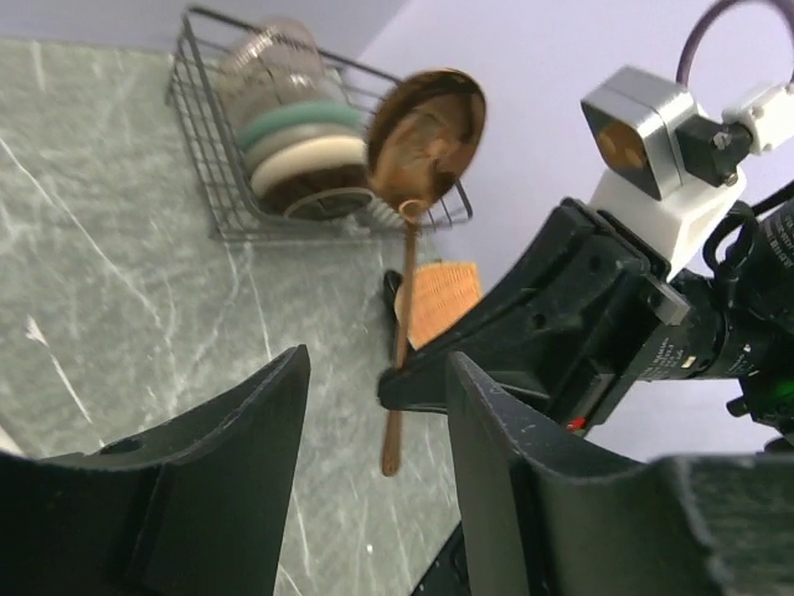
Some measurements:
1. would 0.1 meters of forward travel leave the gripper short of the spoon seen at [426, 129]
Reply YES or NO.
NO
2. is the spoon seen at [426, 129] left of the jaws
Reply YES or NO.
NO
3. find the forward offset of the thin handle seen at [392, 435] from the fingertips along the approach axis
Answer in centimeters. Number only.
2.5
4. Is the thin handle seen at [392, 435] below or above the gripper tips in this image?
below
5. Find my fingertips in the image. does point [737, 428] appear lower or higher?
lower
